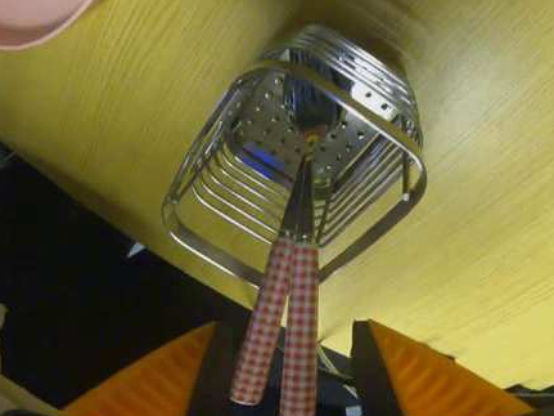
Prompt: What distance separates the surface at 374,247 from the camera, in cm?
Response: 28.3

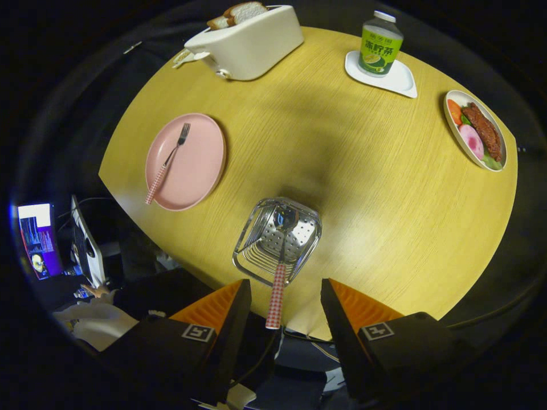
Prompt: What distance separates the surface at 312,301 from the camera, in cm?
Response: 27.4

